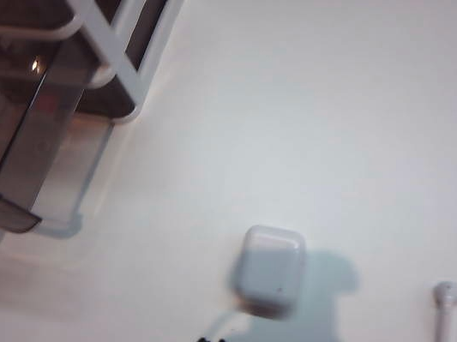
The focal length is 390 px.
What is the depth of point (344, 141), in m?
0.314
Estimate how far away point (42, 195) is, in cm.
32.6
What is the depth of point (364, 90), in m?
0.330
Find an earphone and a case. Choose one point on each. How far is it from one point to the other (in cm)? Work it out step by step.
Earphone: at (444, 316), depth ≈ 25.7 cm
Case: at (269, 267), depth ≈ 26.1 cm
Difference in the image plane ≈ 11.8 cm
Depth difference = 26.1 - 25.7 = 0.4 cm
Straight-line distance = √(difference in the image plane² + depth difference²) = √(11.8² + 0.4²) = 11.8 cm
